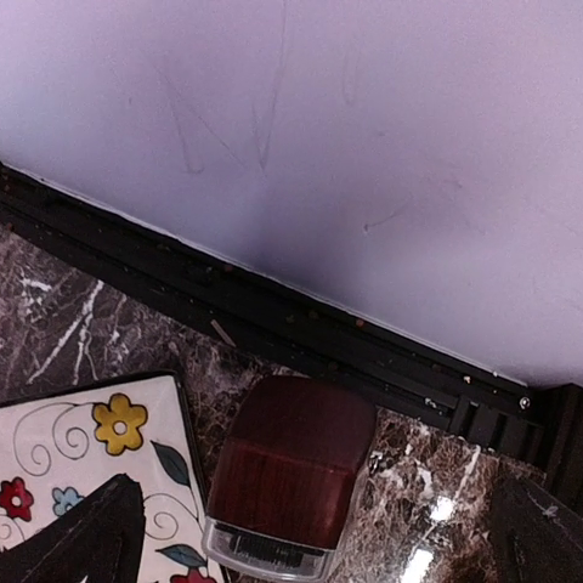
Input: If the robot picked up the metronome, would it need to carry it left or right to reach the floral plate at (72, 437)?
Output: Left
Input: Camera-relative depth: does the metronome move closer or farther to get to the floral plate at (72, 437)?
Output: Farther
